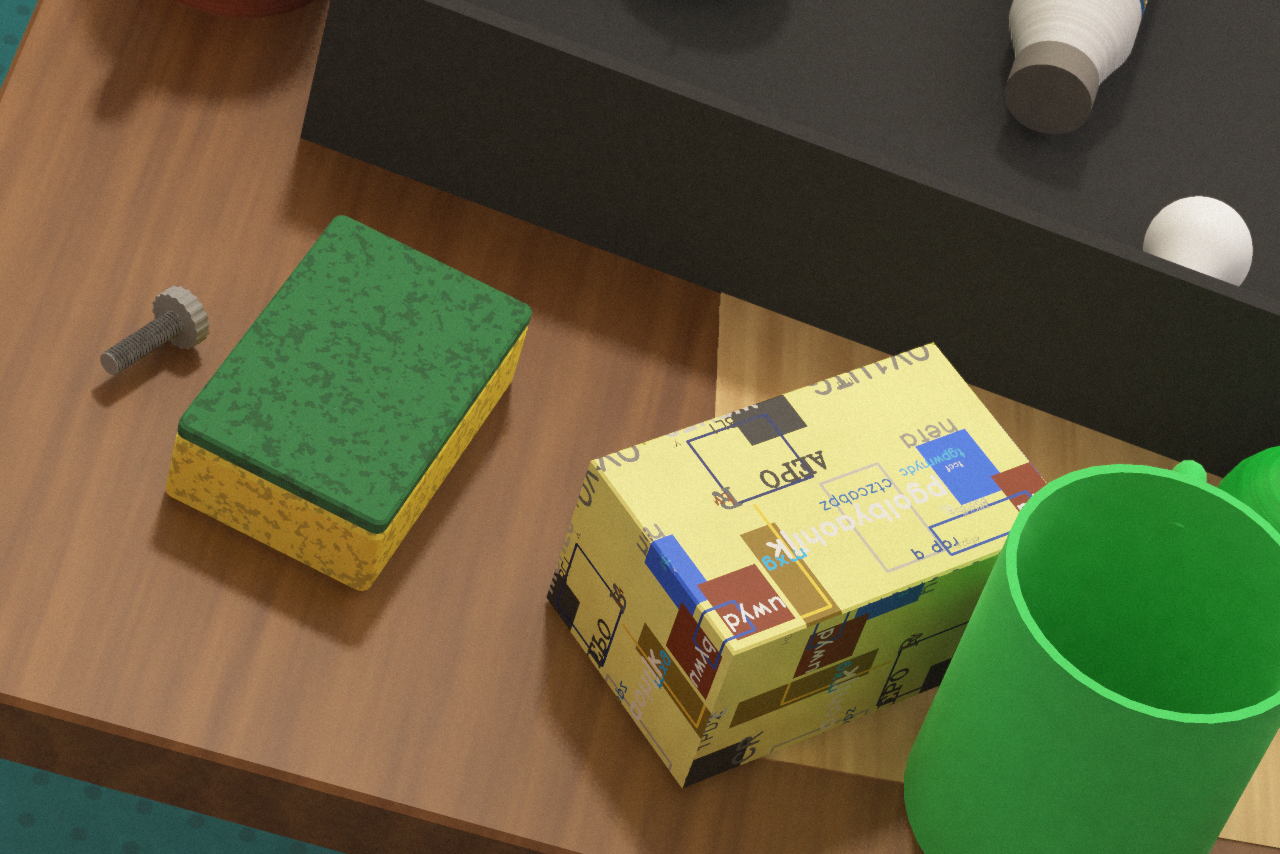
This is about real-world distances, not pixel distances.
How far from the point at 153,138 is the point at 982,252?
267 mm

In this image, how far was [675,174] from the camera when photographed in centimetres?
126.4

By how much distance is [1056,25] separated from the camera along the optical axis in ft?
4.453

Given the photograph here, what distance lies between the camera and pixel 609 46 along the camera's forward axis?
135.5 centimetres

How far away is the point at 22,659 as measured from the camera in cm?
113.7

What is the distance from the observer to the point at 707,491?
114.8cm

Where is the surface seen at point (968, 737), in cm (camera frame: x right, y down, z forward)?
(9.2, 8.7, 112.5)

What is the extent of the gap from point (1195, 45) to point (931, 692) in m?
0.328

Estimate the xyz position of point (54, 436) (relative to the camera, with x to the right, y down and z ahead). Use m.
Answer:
(-0.174, 0.003, 1.193)

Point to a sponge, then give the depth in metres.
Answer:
[347, 402], 1.183 metres

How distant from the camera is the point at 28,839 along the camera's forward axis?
1.966 metres

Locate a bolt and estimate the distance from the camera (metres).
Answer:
(166, 326), 1.214 metres

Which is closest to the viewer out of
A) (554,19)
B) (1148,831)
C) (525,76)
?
(1148,831)

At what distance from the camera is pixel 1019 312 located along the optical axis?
1.264m

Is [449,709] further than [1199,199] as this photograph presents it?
No

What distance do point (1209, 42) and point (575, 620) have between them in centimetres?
38.3

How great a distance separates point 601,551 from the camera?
1156 mm

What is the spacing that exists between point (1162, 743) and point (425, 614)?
0.228m

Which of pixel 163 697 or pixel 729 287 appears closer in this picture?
pixel 163 697
